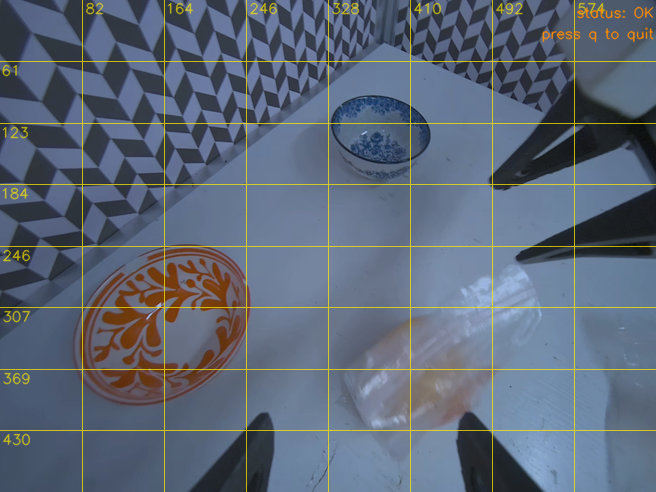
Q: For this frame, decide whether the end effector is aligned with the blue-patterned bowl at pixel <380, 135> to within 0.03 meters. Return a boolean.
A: false
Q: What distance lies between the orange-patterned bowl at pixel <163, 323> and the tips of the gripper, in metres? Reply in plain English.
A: I estimate 0.23 meters.
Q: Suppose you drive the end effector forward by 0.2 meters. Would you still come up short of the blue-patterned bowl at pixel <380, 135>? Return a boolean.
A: true
